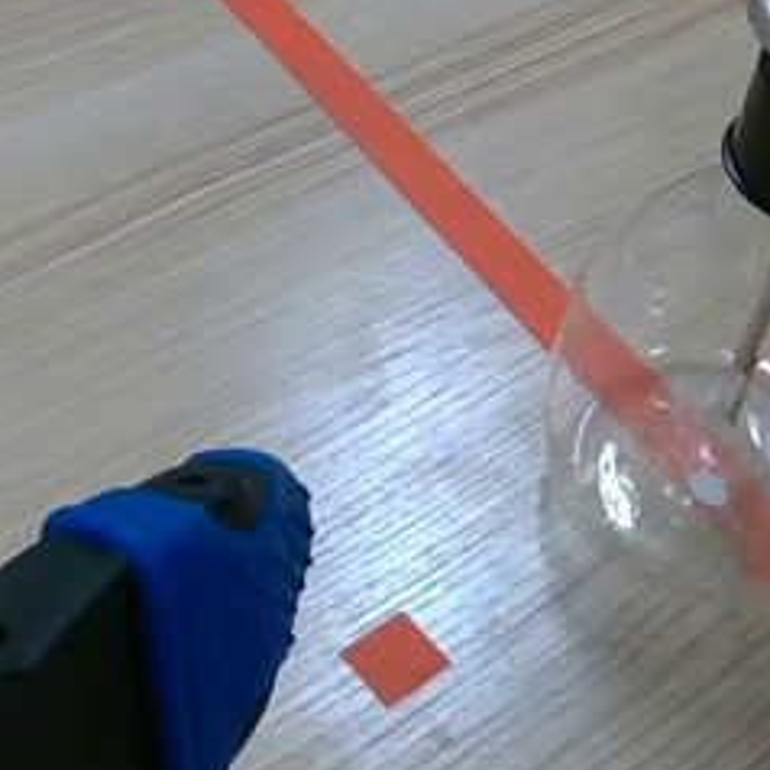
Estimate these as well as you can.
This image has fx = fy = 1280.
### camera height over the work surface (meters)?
0.291

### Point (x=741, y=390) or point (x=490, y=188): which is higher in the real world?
point (x=741, y=390)

